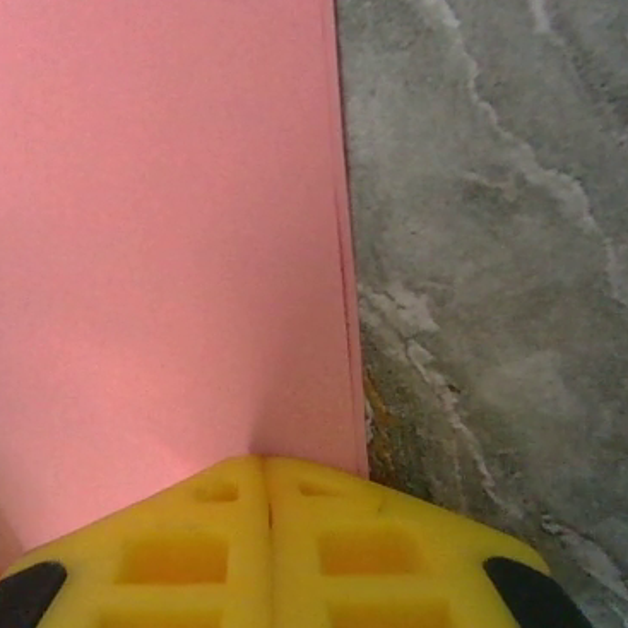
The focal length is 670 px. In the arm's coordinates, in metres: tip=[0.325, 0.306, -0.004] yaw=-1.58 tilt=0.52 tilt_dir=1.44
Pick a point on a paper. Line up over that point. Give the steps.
Paper: at (81, 149)
Where the gripper would land: (278, 488)
Offset right in the picture ≈ -0.027 m
Offset up in the picture ≈ 0.047 m
Picture right, in the arm's axes = (cos(yaw), sin(yaw)) = (cos(-1.58), sin(-1.58)) = (-0.009, -1.000)
Picture up, in the arm's axes = (-sin(yaw), cos(yaw)) = (1.000, -0.009)
Move = offset right × picture right + offset up × picture up = -0.027 × (-0.009, -1.000) + 0.047 × (1.000, -0.009) = (0.047, 0.027) m
Target = tip + move = (0.325, 0.306) + (0.047, 0.027) = (0.372, 0.333) m
Distance to move = √(0.047² + 0.027²) = 0.054 m
Already lined up (within 0.02 m)? 0.054 ≥ 0.02, so no
